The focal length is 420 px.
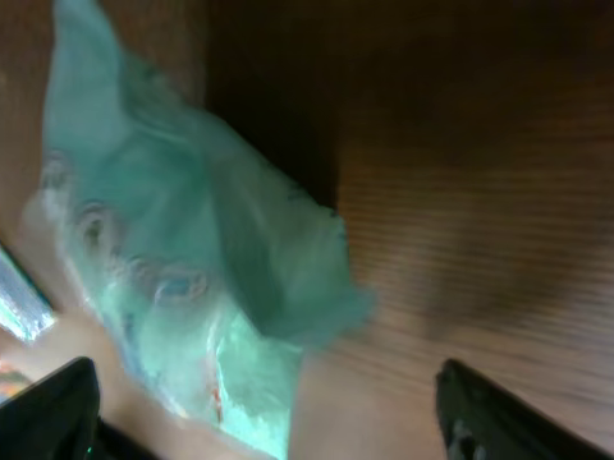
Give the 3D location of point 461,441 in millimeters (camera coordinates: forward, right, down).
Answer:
(86, 30, 42)

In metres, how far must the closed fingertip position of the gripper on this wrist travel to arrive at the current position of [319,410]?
0.080

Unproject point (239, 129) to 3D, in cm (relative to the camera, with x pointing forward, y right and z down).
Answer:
(9.5, -1.6, -2.3)

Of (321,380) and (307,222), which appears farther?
(321,380)

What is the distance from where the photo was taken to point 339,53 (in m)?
0.073

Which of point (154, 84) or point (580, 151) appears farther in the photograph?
point (154, 84)

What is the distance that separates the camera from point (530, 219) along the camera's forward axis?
0.075m

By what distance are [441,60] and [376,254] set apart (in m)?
0.045

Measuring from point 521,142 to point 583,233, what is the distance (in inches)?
0.74

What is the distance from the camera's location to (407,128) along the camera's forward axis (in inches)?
2.97

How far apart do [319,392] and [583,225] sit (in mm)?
111

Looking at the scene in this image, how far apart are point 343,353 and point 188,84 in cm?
8.9

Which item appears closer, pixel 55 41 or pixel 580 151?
pixel 580 151

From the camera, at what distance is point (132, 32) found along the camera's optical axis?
9.3cm

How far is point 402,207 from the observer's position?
0.086m

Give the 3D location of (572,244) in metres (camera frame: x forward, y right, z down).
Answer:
(0.074, 0.044, 0.002)

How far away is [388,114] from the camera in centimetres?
7.6

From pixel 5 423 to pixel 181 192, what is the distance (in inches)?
1.96

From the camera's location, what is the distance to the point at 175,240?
0.269 feet

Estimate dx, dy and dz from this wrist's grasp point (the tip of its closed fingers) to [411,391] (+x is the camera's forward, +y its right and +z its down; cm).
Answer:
(3.0, 4.0, 1.3)

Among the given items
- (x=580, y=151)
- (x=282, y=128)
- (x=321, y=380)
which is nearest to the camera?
(x=580, y=151)

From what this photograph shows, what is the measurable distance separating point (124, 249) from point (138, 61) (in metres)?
0.048

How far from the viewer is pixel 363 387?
0.136 meters

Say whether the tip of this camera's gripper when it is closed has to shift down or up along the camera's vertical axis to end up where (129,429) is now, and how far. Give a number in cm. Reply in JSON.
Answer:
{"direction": "down", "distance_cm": 19.3}

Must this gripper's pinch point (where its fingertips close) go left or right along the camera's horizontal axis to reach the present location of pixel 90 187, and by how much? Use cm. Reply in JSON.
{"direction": "left", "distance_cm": 3.8}

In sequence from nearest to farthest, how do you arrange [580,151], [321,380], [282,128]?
[580,151] < [282,128] < [321,380]

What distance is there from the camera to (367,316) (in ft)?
0.371
